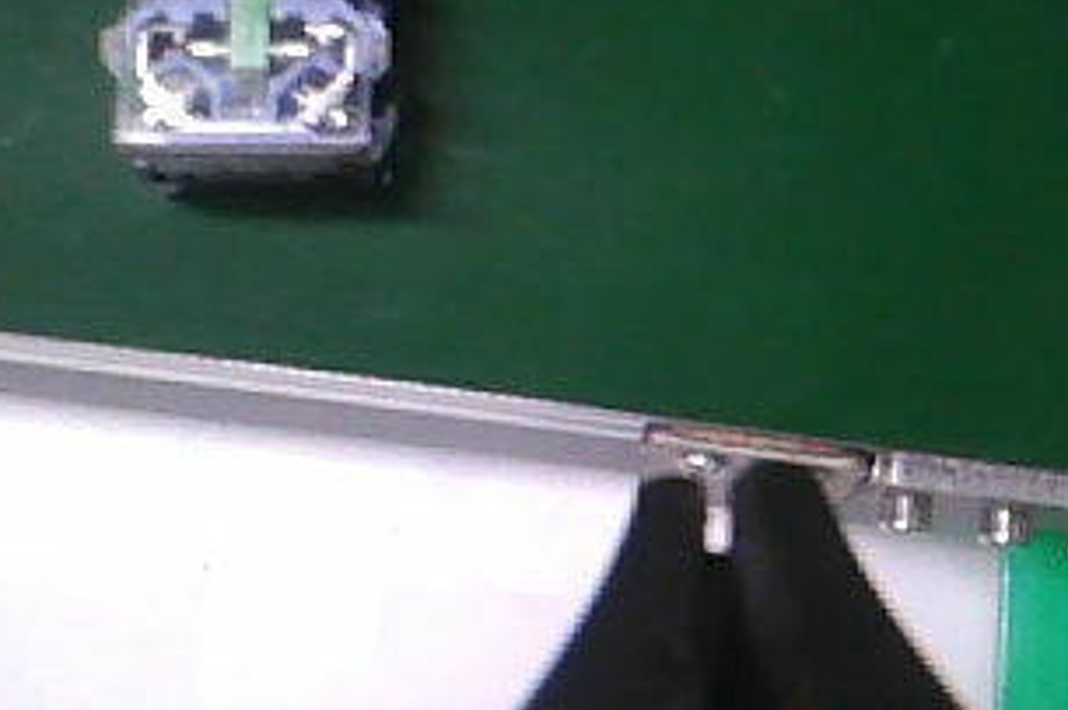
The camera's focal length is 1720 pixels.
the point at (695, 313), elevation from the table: 67 millimeters.
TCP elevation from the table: 193 millimeters.
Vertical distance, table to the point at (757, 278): 67 millimeters.
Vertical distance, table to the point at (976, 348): 67 millimeters.
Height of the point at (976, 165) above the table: 67 millimeters.
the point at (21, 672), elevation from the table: 0 millimeters.
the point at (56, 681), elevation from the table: 0 millimeters.
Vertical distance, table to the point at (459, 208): 66 millimeters.
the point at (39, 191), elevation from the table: 65 millimeters.
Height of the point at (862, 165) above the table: 67 millimeters.
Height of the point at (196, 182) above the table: 66 millimeters.
